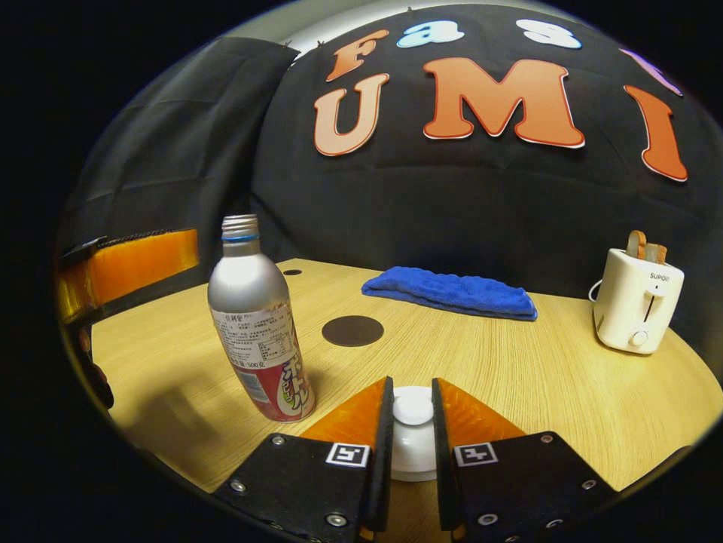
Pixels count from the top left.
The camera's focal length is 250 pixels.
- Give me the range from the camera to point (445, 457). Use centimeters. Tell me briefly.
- Depth: 6.3 centimetres.
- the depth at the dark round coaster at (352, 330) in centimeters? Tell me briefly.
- Its depth is about 37.9 centimetres.
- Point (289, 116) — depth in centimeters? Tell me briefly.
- 75.7 centimetres or so.
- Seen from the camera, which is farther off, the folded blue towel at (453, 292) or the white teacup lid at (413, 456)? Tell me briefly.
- It's the folded blue towel.
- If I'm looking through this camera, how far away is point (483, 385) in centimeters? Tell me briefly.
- Roughly 22.2 centimetres.
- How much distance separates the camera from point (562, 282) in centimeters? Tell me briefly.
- 41.9 centimetres from the camera.
